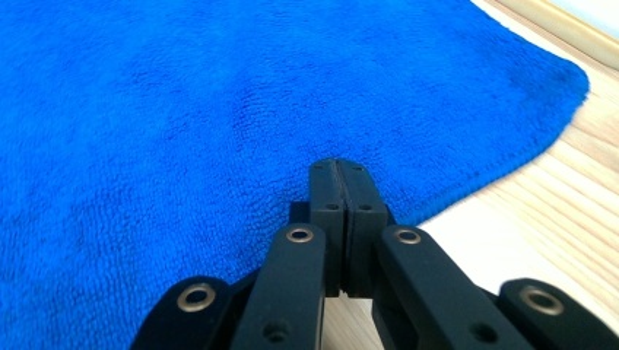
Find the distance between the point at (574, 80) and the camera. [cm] Roughly 15.3 cm
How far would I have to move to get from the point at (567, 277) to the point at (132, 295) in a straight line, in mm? Roughly 150 mm
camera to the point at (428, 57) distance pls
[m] Roughly 0.168 m
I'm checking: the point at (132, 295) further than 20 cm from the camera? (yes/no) No
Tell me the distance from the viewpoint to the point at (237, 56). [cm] Roughly 17.0 cm
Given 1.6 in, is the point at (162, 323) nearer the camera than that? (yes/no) No
